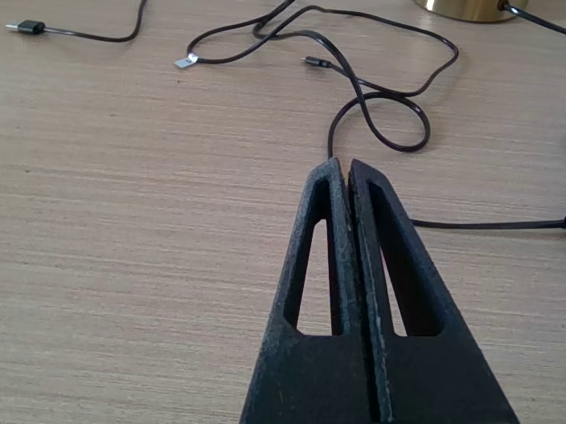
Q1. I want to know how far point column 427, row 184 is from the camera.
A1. 36.9 cm

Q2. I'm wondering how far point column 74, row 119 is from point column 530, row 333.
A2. 34.4 cm

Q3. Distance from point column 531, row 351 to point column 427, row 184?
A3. 13.3 cm

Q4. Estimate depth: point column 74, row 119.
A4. 39.4 cm

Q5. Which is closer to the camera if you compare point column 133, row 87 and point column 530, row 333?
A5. point column 530, row 333

